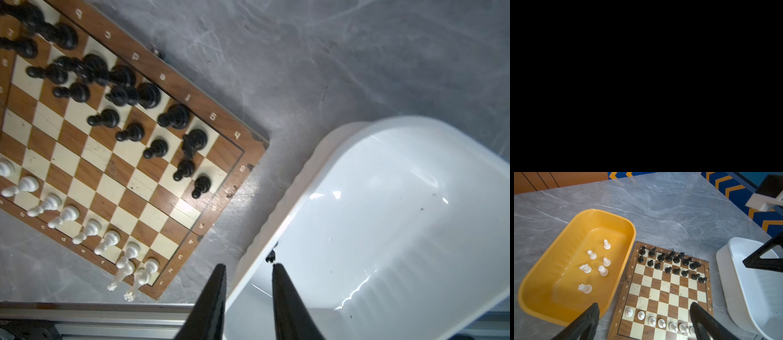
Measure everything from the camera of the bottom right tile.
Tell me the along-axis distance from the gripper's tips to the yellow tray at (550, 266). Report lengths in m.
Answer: 0.117 meters
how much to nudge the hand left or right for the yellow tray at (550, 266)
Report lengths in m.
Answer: 0.208 meters left
